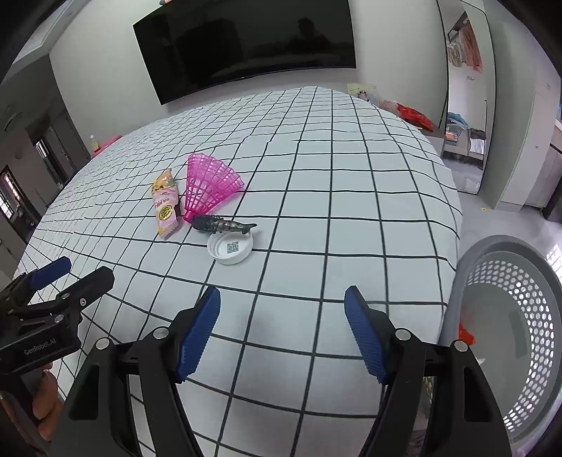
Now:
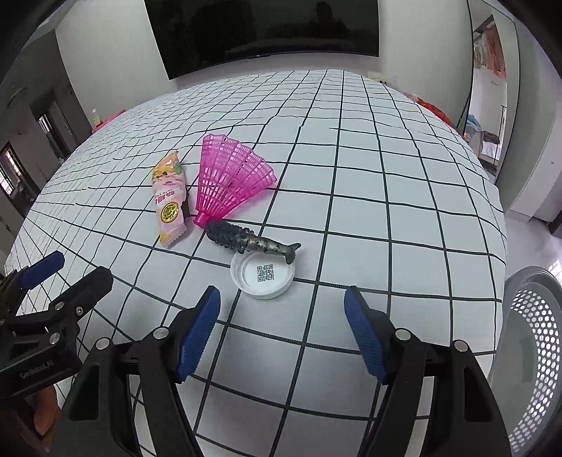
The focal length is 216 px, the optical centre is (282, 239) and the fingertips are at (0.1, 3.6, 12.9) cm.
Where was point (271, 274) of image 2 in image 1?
[237, 247]
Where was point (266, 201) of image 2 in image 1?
[237, 200]
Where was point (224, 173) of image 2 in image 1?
[204, 181]
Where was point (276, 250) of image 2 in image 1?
[237, 227]
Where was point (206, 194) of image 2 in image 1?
[191, 197]
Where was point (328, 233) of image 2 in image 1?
[281, 217]
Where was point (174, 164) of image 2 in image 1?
[168, 180]
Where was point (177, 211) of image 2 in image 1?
[171, 211]
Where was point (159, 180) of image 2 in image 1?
[157, 191]
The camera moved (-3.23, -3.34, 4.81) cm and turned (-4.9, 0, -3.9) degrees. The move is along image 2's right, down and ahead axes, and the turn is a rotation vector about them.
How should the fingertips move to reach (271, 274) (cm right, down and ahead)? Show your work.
Match in image 1: (237, 247)
Lens distortion: small
Without the rotation = (237, 247) rotated by (4.9, 0, 3.9) degrees = (237, 225)
Parallax in y = 225 − 274 = -49 px
Pixels from centre = 225 − 239 = -14 px
Depth = (focal length × move down − pixels from centre × move ahead) ÷ parallax = (216 × (-3.34) − (-14) × 4.81) ÷ (-49) = (-721.44 − (-67.34)) ÷ (-49) = -654.1 ÷ (-49) = 13.3 cm
Right of the camera = (x − centre x) × depth ÷ focal length = (271 − 282) × 13.3 ÷ 216 = -0.7 cm
Down from the camera = (y − centre y) × depth ÷ focal length = (274 − 239) × 13.3 ÷ 216 = 2.2 cm
From the fingertips = (right, down, depth) − fingertips = (-0.7, 2.2, 13.3) − (0.1, 3.6, 12.9) = (-0.8, -1.4, 0.4) cm
Between the fingers? maybe
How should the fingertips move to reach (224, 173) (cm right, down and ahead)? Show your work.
Match in image 1: (204, 181)
Lens distortion: too large to triangulate
Estimated depth ≈ 14.8 cm
Right of the camera ≈ -4.2 cm
Down from the camera ≈ -4.8 cm
From the fingertips = (right, down, depth) − fingertips = (-4.2, -4.8, 14.8) − (0.1, 3.6, 12.9) = (-4.3, -8.4, 1.9) cm
Between the fingers? no
